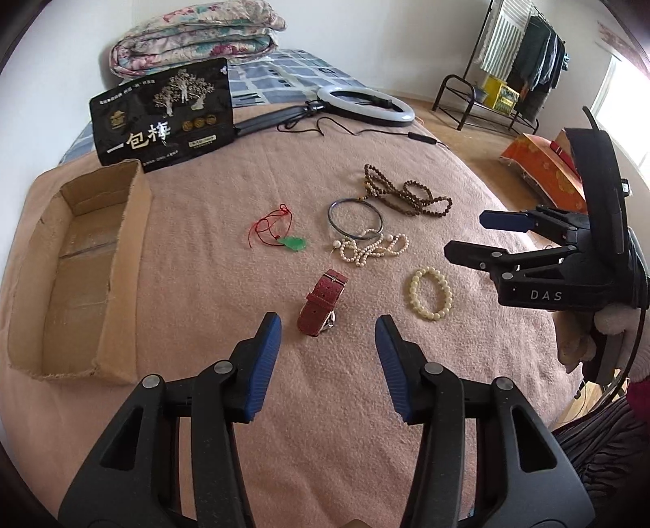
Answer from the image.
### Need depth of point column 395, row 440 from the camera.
roughly 16.6 centimetres

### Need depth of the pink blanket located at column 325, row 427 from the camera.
roughly 16.9 centimetres

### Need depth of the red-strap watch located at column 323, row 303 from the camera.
roughly 17.9 centimetres

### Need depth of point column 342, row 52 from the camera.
roughly 126.1 centimetres

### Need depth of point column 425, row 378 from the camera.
roughly 6.7 centimetres

